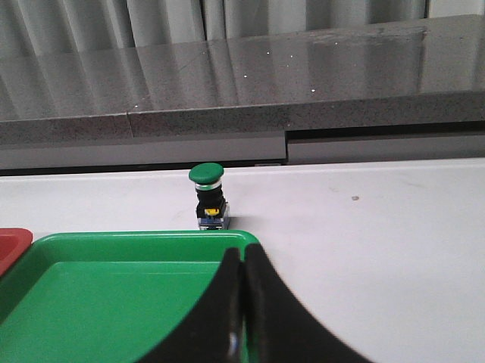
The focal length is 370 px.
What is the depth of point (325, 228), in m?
0.414
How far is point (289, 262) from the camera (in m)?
0.372
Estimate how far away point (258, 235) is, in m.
0.418
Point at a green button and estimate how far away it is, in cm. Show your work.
Pixel: (206, 173)
Edges: (189, 173), (223, 173)
Size in the image = 223 − 189 = 34 px
Physical size ≈ 3.7 cm
Depth = focal length × physical size ÷ size in the image = 370 × 3.7 ÷ 34 = 40.3 cm
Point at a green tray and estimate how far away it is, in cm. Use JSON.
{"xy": [86, 296], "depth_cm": 36.2}
